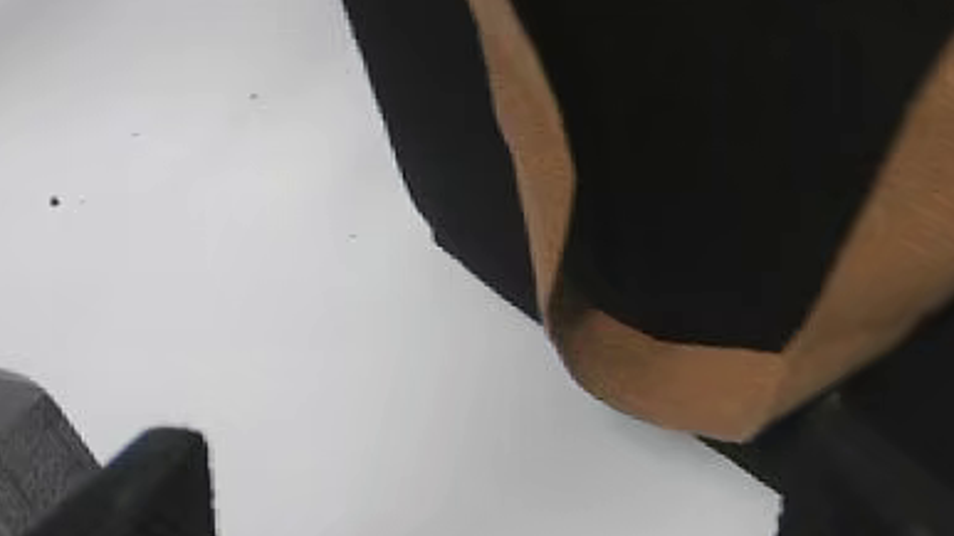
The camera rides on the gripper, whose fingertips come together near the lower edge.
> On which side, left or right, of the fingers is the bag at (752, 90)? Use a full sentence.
To center on the bag at (752, 90), the arm must translate right.
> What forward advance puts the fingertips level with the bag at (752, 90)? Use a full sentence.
Along where the gripper points, the separation between its tips and the bag at (752, 90) is 17.2 centimeters.
